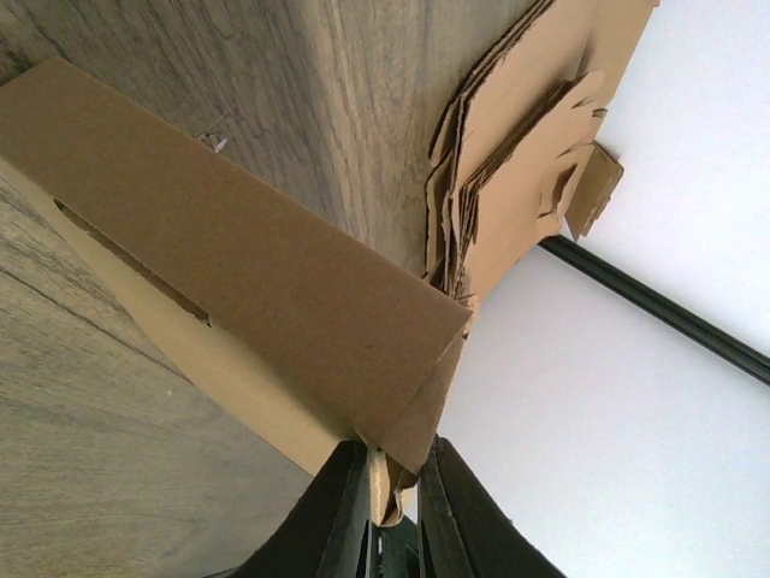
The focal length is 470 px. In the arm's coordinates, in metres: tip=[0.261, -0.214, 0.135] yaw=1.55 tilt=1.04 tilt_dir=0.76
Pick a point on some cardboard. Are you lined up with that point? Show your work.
Cardboard: at (327, 346)
Spot straight below the gripper: (323, 406)
Gap right in the image ≈ 0.008 m
Gap up in the image ≈ 0.014 m
Image right, in the arm's axes = (cos(yaw), sin(yaw)) = (cos(1.55), sin(1.55)) = (0.021, 1.000)
Image up, in the arm's axes = (-sin(yaw), cos(yaw)) = (-1.000, 0.021)
Move = gap right × image right + gap up × image up = 0.008 × (0.021, 1.000) + 0.014 × (-1.000, 0.021) = (-0.014, 0.008) m
New position = tip + move = (0.261, -0.214) + (-0.014, 0.008) = (0.247, -0.206) m
Length of the move = √((-0.014)² + 0.008²) = 0.016 m
Lined up (within 0.02 m)? 0.016 < 0.02, so yes
